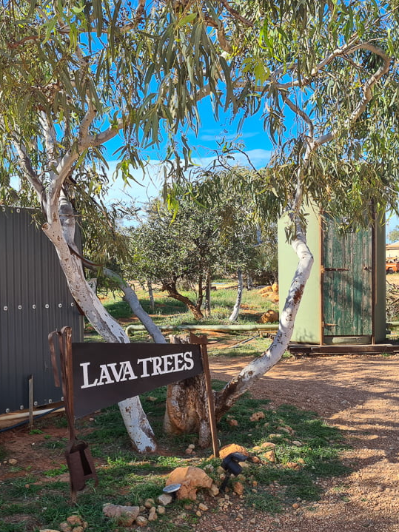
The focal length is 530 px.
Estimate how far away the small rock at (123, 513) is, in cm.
336.3
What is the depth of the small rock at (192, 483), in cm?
376.0
